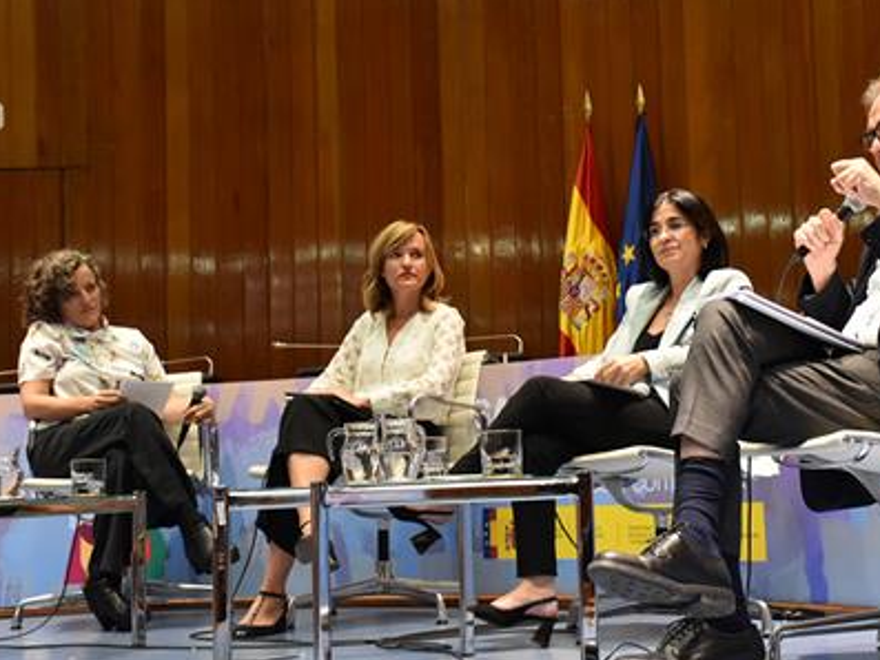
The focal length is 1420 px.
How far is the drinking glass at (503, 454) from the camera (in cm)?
279.9
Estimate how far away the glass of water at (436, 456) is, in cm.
298.0
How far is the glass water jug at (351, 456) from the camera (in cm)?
285.2
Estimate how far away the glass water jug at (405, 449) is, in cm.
283.6
